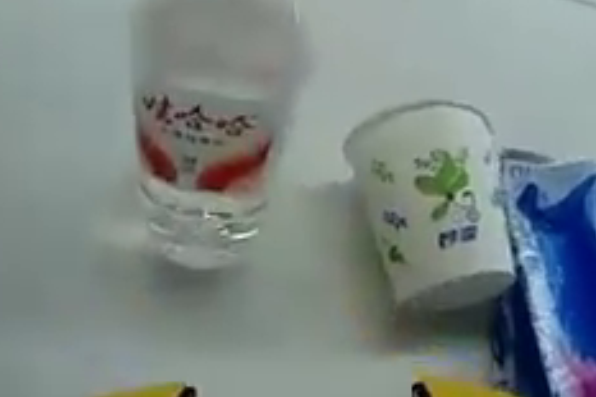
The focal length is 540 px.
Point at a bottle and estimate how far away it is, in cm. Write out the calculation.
Position in the image: (216, 55)
Opposite edges: (131, 47), (307, 52)
Apparent size = sqrt((307 - 131)^2 + (52 - 47)^2) = 176 px
Real size ≈ 5.1 cm
Distance = focal length * real size / apparent size = 540 * 5.1 / 176 = 15.6 cm
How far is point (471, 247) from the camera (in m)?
0.204
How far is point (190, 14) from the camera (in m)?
0.136
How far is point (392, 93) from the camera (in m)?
0.339
